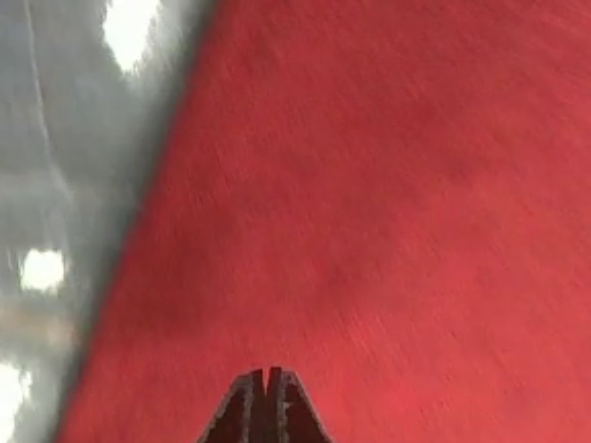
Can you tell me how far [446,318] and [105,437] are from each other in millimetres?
80

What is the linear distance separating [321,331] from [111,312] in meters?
0.046

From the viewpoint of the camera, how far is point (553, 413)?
22.6 cm

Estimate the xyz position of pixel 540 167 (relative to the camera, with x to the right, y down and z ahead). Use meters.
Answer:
(0.051, -0.011, 0.170)

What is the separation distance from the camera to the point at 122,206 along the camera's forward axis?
0.137 metres

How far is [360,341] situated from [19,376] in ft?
0.239

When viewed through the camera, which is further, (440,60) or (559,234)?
(559,234)

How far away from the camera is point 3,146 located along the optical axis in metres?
0.123

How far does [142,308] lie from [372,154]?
0.169 ft

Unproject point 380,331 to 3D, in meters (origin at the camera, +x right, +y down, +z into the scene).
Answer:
(0.019, 0.025, 0.179)

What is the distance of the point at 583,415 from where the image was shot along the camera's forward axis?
23.4cm

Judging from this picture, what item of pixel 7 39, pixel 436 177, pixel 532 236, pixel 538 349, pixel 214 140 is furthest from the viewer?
pixel 538 349

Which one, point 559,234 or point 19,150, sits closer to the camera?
point 19,150

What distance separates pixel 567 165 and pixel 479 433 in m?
0.084

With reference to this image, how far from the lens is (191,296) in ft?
0.501

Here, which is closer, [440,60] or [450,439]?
[440,60]

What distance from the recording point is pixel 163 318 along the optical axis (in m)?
0.153

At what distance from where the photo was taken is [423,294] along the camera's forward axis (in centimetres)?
17.7

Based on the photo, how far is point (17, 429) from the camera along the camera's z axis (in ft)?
0.505

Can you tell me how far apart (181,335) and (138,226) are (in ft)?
0.091

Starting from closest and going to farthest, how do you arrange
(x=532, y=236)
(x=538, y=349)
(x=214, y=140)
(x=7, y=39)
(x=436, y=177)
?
(x=7, y=39) → (x=214, y=140) → (x=436, y=177) → (x=532, y=236) → (x=538, y=349)

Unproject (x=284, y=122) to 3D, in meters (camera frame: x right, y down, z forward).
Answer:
(-0.002, -0.017, 0.140)

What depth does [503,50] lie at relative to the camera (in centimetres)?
15.0
